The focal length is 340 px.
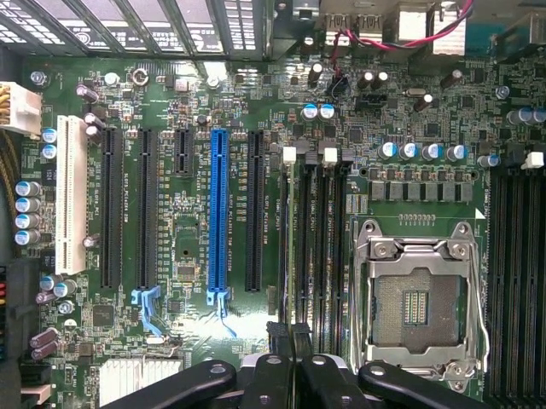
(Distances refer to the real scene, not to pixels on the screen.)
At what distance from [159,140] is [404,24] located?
5.78 inches

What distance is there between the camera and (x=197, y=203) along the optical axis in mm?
197

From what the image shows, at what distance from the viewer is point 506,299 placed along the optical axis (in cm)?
20.1

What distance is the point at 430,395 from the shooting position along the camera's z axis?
8.2 centimetres

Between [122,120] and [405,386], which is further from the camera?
[122,120]

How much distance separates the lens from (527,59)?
0.202 metres

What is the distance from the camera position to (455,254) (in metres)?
0.195

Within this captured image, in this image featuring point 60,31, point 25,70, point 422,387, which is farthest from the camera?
point 25,70

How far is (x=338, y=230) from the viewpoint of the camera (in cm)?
19.8

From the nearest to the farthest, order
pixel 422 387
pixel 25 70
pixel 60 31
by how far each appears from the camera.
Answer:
pixel 422 387 → pixel 60 31 → pixel 25 70

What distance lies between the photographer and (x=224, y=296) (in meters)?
0.188

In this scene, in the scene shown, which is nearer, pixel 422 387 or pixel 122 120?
pixel 422 387

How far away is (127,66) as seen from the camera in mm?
195

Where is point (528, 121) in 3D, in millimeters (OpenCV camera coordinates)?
(152, -52, 197)

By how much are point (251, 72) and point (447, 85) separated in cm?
11.6

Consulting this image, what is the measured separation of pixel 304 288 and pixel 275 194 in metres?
0.058

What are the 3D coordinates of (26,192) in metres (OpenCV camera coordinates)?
(-0.138, -0.009, 0.186)

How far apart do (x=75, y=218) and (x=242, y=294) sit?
10.3cm

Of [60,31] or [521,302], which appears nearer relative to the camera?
[60,31]

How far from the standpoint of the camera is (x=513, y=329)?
20.1 centimetres

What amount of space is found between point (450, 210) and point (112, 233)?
0.654 ft

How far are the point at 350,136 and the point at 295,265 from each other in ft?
0.271

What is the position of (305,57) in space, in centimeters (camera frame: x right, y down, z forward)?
(2.0, -8.9, 19.8)
